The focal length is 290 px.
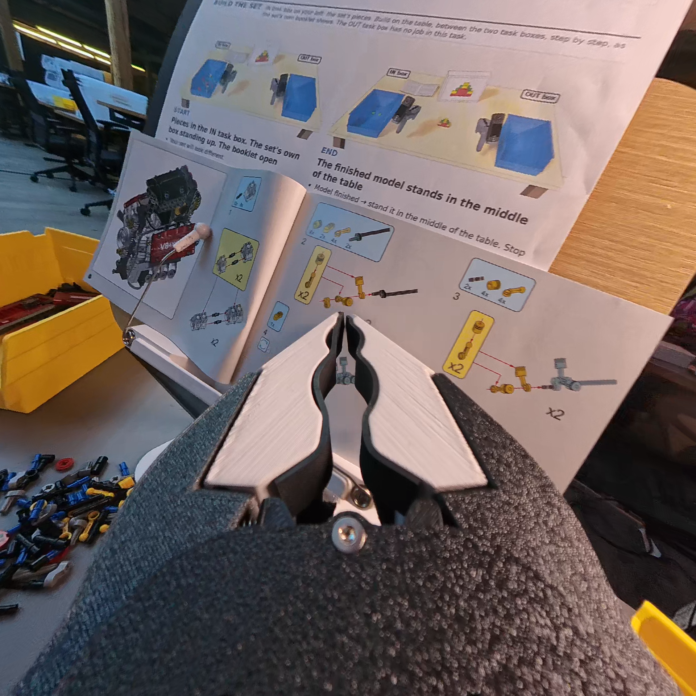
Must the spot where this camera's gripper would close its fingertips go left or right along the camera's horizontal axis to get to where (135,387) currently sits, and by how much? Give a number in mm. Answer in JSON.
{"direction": "left", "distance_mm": 274}

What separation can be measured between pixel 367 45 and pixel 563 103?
11.1cm

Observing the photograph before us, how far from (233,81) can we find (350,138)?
0.10m

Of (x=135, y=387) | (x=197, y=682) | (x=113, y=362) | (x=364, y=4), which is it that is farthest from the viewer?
(x=113, y=362)

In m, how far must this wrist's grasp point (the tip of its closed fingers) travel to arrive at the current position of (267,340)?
0.05

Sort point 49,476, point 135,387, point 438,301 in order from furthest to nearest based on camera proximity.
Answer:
point 135,387 → point 49,476 → point 438,301

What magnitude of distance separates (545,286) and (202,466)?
0.15 m

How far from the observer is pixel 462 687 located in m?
0.04

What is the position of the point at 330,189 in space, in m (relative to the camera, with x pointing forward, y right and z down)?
(0.169, -0.010, -0.092)

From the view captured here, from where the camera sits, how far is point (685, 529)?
4.190ft

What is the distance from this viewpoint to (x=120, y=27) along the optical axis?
3.67 metres

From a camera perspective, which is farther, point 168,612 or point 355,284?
point 355,284

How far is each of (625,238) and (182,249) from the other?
0.25 meters

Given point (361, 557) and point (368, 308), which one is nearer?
point (361, 557)

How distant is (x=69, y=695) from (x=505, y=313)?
159mm

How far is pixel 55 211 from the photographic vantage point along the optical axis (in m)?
2.64

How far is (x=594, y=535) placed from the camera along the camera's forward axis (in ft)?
3.85

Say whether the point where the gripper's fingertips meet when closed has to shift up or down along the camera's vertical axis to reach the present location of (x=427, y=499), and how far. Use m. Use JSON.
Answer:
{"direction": "down", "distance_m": 0.047}

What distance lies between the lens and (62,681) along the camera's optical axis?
3.9 cm

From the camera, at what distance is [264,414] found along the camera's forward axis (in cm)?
8.1

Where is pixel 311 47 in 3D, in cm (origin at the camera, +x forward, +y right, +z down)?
(17.7, -2.2, -18.2)

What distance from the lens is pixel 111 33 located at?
3.68 m

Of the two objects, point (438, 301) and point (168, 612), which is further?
point (438, 301)

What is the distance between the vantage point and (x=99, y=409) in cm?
33.6

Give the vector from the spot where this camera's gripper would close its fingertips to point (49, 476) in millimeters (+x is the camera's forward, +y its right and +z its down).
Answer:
(114, -272, 131)

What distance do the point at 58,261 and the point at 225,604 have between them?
2.234ft

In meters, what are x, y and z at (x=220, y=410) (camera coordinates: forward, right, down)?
(0.082, -0.036, 0.018)
